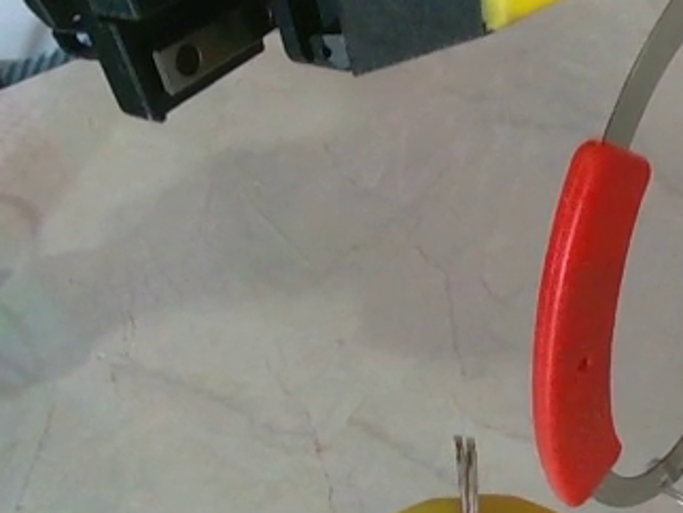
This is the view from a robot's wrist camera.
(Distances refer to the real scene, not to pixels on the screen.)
- point column 448, row 113 distance from point column 452, row 365: 0.180 m
- point column 679, row 208 distance from point column 336, row 397: 0.183 m
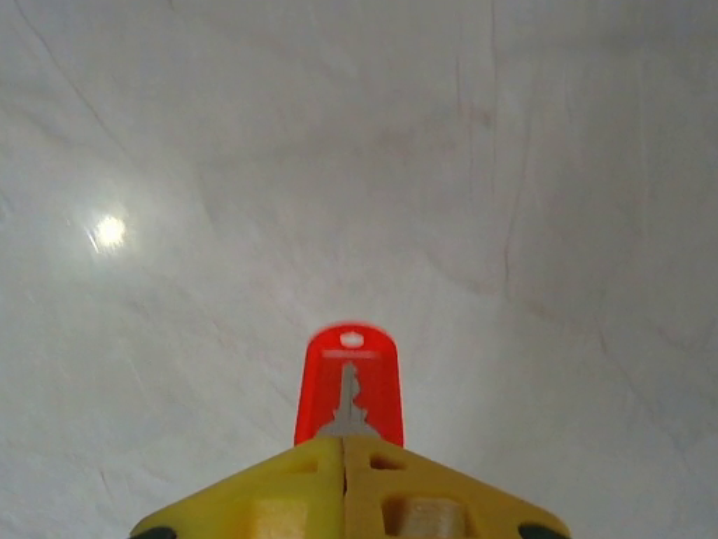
- point column 466, row 156 distance from point column 156, row 245: 0.104 m
- point column 305, row 104 distance from point column 291, row 402: 0.108 m
